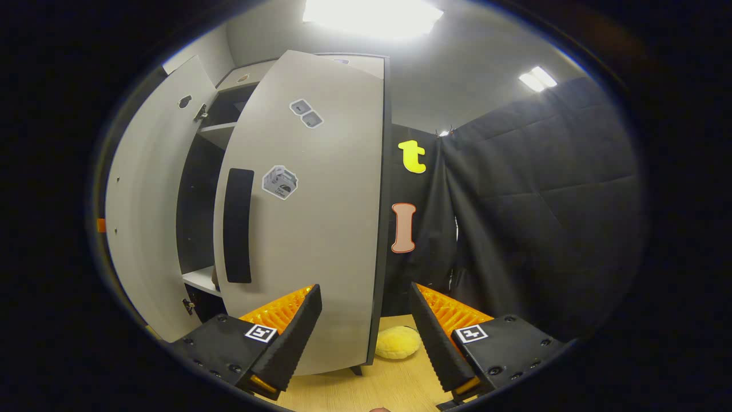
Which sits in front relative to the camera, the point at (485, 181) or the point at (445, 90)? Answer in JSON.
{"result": "point at (485, 181)"}
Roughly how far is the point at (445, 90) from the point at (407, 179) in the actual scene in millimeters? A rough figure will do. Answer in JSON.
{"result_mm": 905}
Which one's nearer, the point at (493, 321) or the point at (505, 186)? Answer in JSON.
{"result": "point at (493, 321)"}
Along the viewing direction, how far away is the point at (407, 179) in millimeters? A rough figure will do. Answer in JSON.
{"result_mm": 1031}
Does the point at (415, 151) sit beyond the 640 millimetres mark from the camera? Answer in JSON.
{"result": true}
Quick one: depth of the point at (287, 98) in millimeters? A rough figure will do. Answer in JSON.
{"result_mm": 212}
